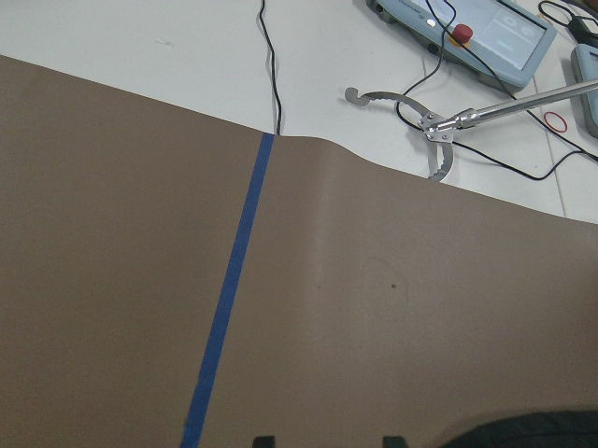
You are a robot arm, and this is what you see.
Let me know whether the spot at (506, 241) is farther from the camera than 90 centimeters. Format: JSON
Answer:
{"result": false}
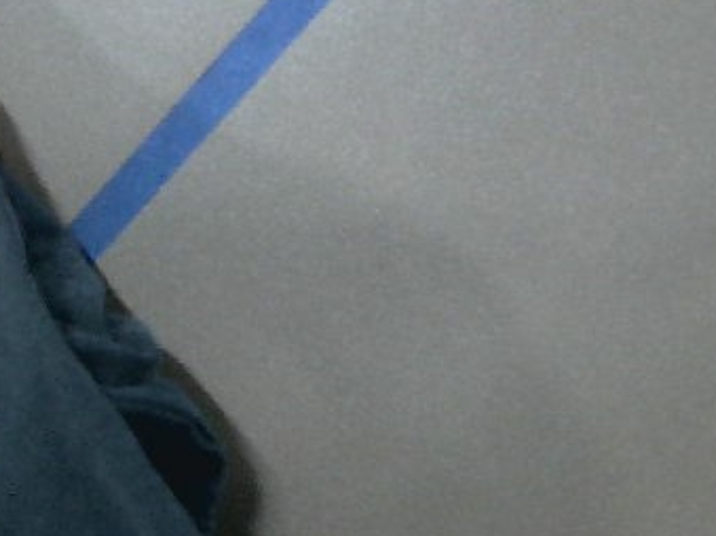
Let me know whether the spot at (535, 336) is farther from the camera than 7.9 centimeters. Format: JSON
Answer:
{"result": true}
